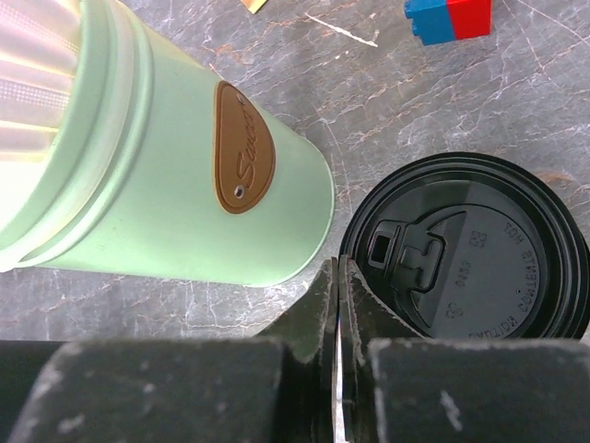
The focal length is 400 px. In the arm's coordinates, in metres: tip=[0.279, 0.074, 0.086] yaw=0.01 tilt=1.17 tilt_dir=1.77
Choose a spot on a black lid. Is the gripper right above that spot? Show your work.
Black lid: pixel (464, 242)
Spot straight below the gripper: (400, 284)
Offset right in the picture ~ 0.042 m
Offset up in the picture ~ 0.012 m
Picture right, in the arm's axes = (cos(yaw), sin(yaw)) = (cos(0.01), sin(0.01)) = (1.000, 0.010)
Picture up, in the arm's axes = (-sin(yaw), cos(yaw)) = (-0.010, 1.000)
Move = offset right * picture right + offset up * picture up = 0.042 * (1.000, 0.010) + 0.012 * (-0.010, 1.000) = (0.042, 0.012) m
New position = tip + move = (0.279, 0.074) + (0.042, 0.012) = (0.321, 0.086) m
Distance to move = sqrt(0.042**2 + 0.012**2) = 0.044 m
Lined up (within 0.02 m)? 0.044 >= 0.02, so no
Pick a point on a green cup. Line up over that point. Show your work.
Green cup: pixel (183, 193)
Spot straight below the gripper: (400, 284)
Offset right in the picture ~ -0.047 m
Offset up in the picture ~ 0.025 m
Picture right, in the arm's axes = (cos(yaw), sin(yaw)) = (cos(0.01), sin(0.01)) = (1.000, 0.010)
Picture up, in the arm's axes = (-sin(yaw), cos(yaw)) = (-0.010, 1.000)
Move = offset right * picture right + offset up * picture up = -0.047 * (1.000, 0.010) + 0.025 * (-0.010, 1.000) = (-0.047, 0.025) m
New position = tip + move = (0.279, 0.074) + (-0.047, 0.025) = (0.232, 0.099) m
Distance to move = sqrt((-0.047)**2 + 0.025**2) = 0.053 m
Lined up to begin with (within 0.02 m)? 0.053 >= 0.02, so no
